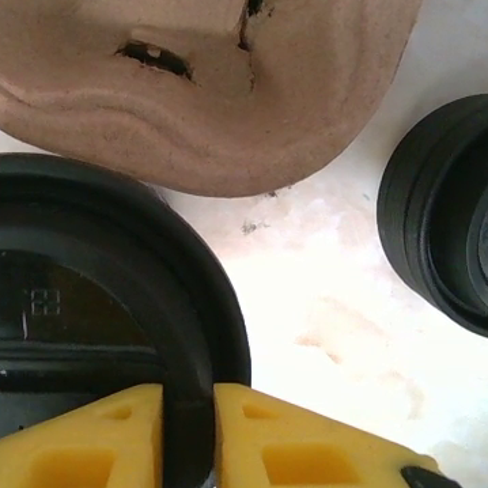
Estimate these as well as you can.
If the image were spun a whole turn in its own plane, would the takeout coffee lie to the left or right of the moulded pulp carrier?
left

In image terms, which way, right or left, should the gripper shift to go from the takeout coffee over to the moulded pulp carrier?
right

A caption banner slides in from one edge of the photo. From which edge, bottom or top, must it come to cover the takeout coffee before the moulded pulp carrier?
bottom

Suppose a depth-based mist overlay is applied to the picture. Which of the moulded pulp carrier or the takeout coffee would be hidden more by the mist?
the moulded pulp carrier

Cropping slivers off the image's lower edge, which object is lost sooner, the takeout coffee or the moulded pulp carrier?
the takeout coffee

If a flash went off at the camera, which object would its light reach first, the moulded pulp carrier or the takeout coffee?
the takeout coffee

